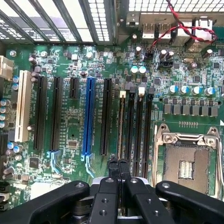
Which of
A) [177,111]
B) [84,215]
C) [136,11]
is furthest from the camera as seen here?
[177,111]

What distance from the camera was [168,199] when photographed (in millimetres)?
98

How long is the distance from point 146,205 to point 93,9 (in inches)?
5.83

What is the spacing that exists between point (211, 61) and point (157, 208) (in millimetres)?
198

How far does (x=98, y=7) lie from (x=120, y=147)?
0.145 m

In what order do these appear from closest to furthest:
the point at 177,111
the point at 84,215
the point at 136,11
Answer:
the point at 84,215, the point at 136,11, the point at 177,111

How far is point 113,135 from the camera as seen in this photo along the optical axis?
8.68 inches

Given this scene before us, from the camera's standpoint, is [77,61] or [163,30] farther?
[77,61]

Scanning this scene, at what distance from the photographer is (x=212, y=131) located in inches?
8.52

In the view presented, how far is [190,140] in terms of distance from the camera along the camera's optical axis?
21.5 centimetres

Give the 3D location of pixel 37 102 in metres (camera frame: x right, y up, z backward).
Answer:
(-0.090, 0.011, -0.217)

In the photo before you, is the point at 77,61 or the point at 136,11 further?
the point at 77,61

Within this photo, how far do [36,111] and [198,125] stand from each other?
0.629 ft

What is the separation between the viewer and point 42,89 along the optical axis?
217 millimetres

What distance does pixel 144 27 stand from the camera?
0.686 ft

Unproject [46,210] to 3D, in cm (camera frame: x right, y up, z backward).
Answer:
(-2.9, -4.5, -8.0)

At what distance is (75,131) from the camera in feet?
0.735

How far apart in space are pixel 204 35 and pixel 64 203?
20.0 centimetres

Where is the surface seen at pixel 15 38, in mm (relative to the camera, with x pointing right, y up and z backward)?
(-117, 89, -216)

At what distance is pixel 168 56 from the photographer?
0.703 ft

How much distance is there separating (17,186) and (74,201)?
0.560ft

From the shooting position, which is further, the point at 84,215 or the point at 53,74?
the point at 53,74

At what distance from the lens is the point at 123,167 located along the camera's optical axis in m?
0.141
